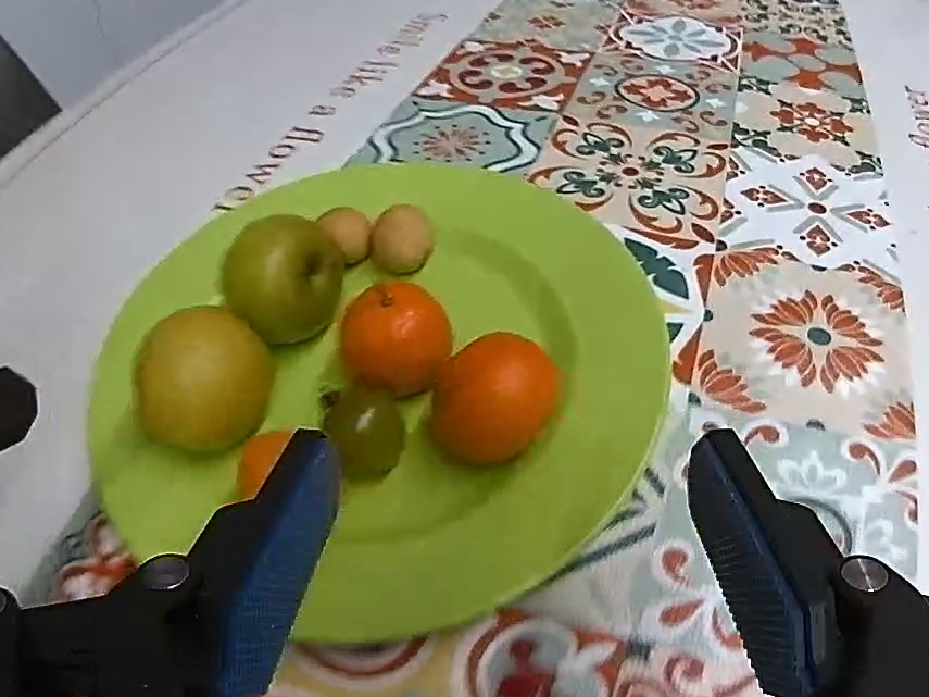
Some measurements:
How far from the green plate at (435, 544) is the small orange at (494, 396)? Roughly is fine. Tell me briefly.
=> About 48 millimetres apart.
To pick up the small orange at (494, 396), how wide is it across? Roughly is fine. Tell me briefly.
=> That'd be about 43 millimetres.
